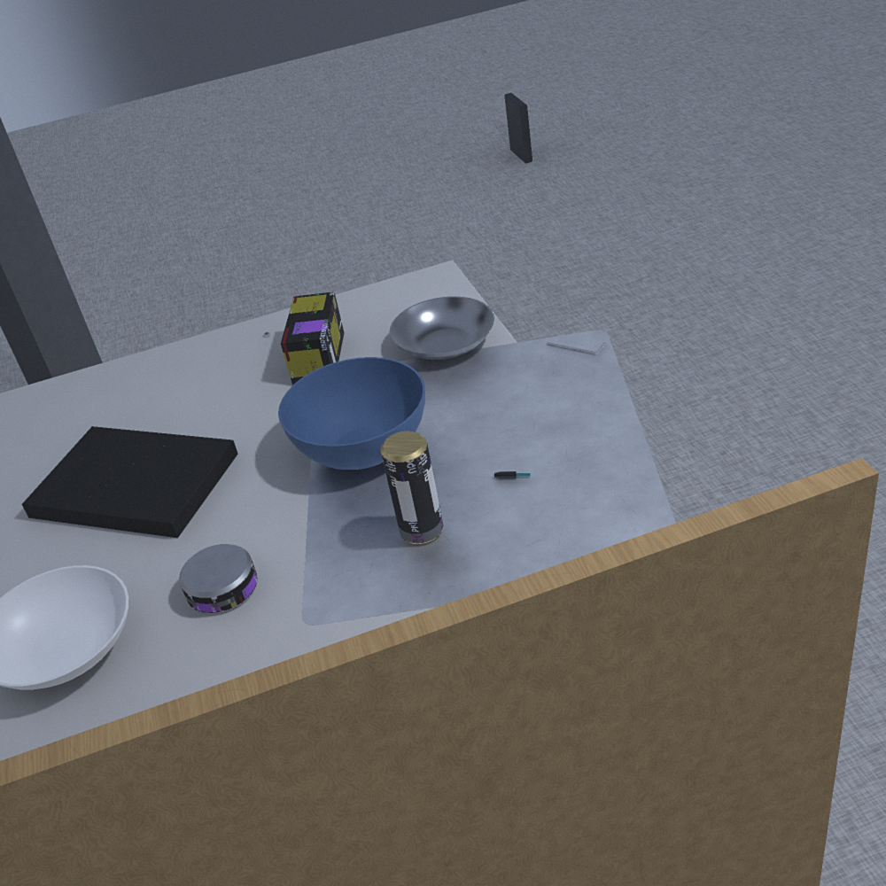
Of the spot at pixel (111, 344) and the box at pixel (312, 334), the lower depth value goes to the box at pixel (312, 334).
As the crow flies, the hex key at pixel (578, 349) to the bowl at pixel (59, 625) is seventy-eight centimetres.
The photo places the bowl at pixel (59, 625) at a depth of one hundred twenty-one centimetres.
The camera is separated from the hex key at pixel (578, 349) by one hundred fifty centimetres.
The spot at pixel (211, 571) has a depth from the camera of one hundred twenty centimetres.
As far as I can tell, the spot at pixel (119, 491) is one hundred thirty-six centimetres from the camera.
